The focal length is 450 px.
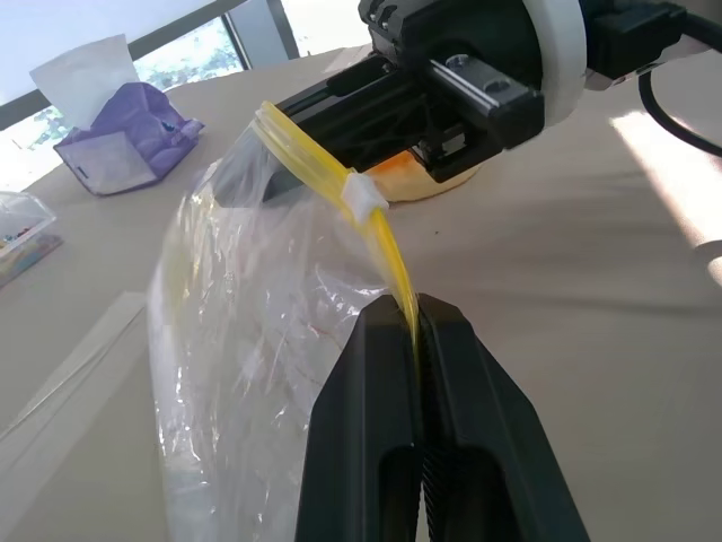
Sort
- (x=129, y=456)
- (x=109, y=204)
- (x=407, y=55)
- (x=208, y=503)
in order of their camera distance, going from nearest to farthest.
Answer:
1. (x=407, y=55)
2. (x=208, y=503)
3. (x=129, y=456)
4. (x=109, y=204)

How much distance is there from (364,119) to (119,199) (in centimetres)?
39.2

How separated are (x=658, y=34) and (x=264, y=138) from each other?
11.6 cm

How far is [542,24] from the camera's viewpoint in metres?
0.120

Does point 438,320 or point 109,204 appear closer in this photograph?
point 438,320

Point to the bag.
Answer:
(244, 372)

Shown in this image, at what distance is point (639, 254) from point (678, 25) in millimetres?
96

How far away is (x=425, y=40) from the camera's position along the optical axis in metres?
0.120

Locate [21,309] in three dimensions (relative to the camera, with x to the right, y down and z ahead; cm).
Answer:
(-25.4, 2.5, 33.1)

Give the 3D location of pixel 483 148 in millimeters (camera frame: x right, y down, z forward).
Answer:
(40, -42, 145)

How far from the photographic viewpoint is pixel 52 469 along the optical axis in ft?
0.663

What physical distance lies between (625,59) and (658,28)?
0.011 metres

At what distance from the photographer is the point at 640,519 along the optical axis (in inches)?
4.71

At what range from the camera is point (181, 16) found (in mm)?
913

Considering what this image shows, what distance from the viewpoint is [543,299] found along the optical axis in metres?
0.189

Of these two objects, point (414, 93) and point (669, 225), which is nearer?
point (414, 93)

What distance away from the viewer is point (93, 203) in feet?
1.497

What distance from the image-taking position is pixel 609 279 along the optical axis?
0.185m
